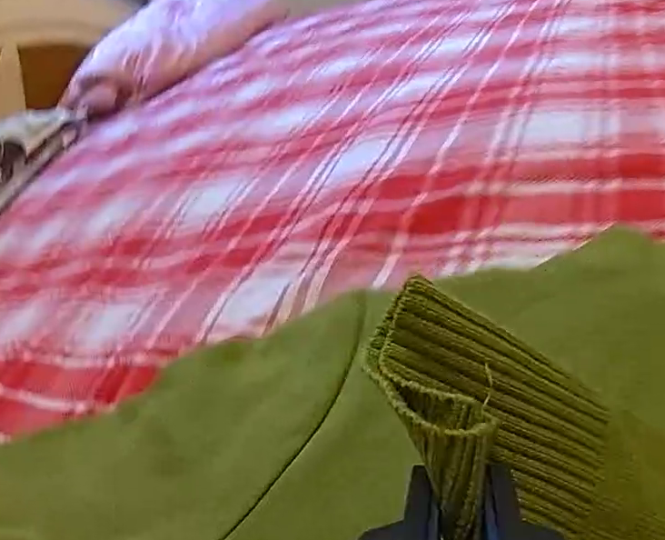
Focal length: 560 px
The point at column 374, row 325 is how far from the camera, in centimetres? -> 28 centimetres or so.
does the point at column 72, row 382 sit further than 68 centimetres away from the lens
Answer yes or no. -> No
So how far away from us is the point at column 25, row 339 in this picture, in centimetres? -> It's roughly 48 centimetres from the lens.
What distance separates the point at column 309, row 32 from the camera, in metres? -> Close to 1.13 metres.
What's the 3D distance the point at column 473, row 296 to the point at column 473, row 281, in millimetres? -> It's about 12 millimetres.
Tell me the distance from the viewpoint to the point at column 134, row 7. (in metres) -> It's roughly 1.66 metres from the lens.
